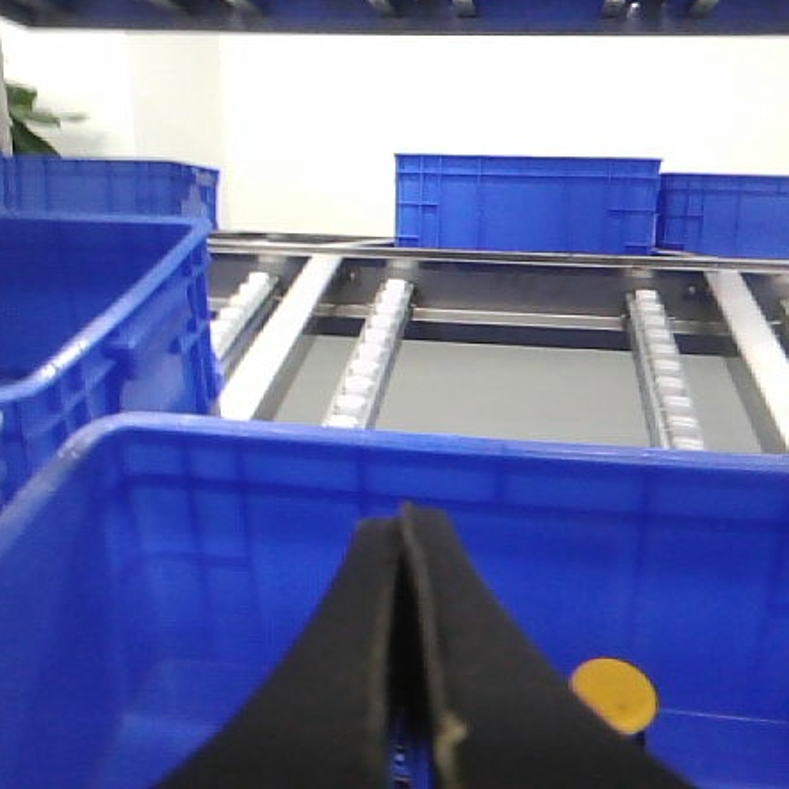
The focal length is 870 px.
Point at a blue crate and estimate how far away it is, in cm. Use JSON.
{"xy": [458, 202], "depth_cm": 148.9}
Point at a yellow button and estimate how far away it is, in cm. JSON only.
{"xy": [613, 686], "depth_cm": 40.1}
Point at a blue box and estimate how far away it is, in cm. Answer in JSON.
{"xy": [63, 321], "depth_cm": 82.3}
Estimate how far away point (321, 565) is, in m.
0.47
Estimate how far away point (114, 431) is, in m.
0.45
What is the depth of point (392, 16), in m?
2.05
